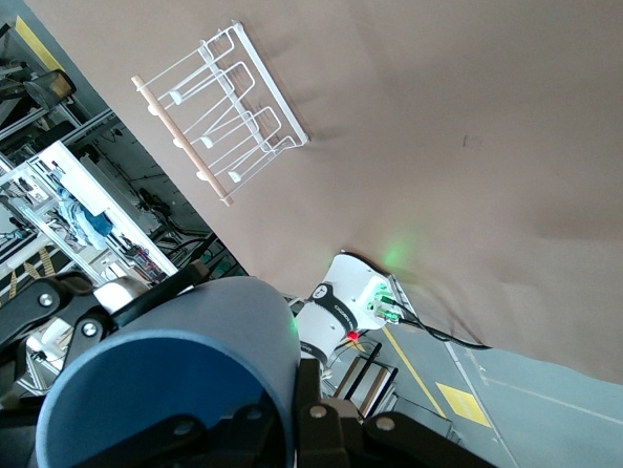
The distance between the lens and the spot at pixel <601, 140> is 0.44 meters.
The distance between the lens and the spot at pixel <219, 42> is 0.73 meters.
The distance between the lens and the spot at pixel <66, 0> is 1.00 meters.
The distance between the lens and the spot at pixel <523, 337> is 0.78 meters.
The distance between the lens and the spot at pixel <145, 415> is 0.17 meters.
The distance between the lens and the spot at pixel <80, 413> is 0.14 meters.
